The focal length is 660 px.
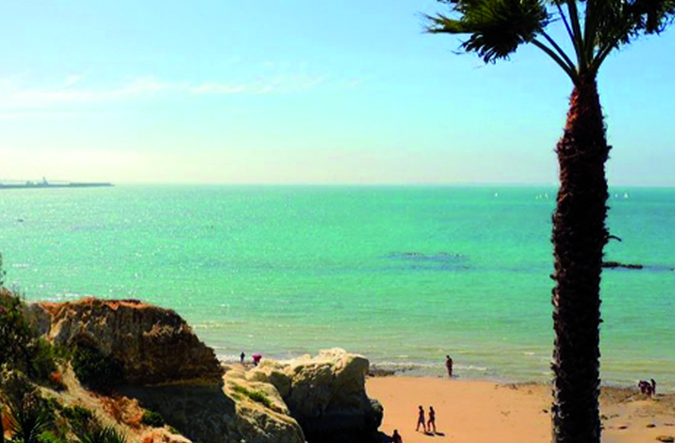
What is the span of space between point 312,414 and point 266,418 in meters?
6.58

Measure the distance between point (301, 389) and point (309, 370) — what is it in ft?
2.73

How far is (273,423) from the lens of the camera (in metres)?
20.3

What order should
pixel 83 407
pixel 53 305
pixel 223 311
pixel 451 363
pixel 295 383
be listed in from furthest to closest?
pixel 223 311
pixel 451 363
pixel 295 383
pixel 53 305
pixel 83 407

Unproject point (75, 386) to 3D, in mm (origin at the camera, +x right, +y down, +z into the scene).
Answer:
(-7803, 4923, 19232)

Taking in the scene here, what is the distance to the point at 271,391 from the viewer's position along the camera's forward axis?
23.5 metres

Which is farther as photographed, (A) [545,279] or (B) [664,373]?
(A) [545,279]

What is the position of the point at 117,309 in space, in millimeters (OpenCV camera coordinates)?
(-6913, 2774, 20318)

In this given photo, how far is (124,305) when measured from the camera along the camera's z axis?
67.6ft

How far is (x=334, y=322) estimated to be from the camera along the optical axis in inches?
2136

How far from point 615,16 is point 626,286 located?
70.4m

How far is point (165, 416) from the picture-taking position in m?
19.4

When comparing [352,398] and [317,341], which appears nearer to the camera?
[352,398]

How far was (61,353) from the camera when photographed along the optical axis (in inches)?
404

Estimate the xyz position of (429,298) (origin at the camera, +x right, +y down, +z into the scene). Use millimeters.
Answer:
(8896, 7472, 65563)

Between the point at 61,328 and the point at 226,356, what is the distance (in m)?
24.4

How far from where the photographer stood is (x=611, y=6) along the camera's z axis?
28.2 ft

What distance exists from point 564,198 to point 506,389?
105 ft

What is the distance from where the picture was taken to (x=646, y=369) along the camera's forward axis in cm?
4256

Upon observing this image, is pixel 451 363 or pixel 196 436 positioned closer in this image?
pixel 196 436

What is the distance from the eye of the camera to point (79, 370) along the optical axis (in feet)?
64.9

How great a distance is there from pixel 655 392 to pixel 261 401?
2528 cm

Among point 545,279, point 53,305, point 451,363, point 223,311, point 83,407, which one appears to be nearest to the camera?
point 83,407
